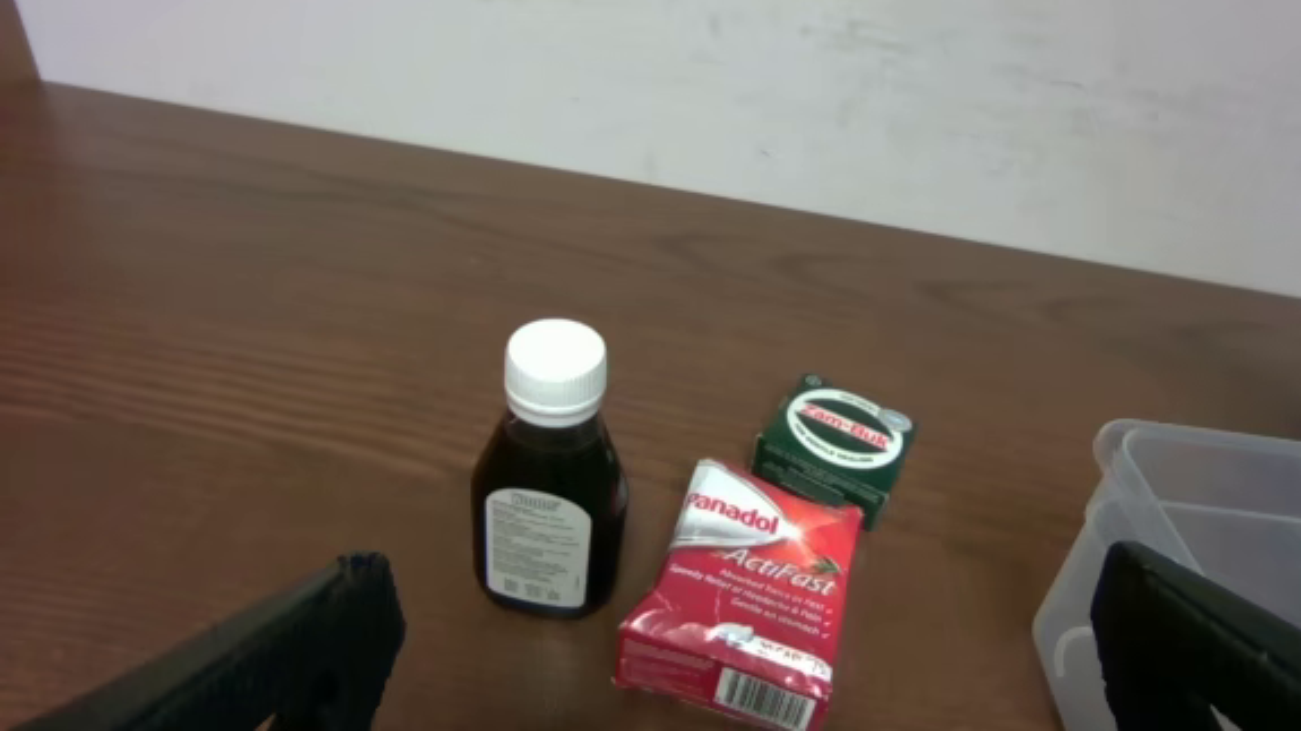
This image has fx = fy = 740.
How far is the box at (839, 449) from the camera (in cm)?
33.0
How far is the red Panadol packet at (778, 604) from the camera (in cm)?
24.8
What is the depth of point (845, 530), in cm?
28.0
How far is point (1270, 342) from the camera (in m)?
0.563
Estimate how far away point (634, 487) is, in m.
0.330
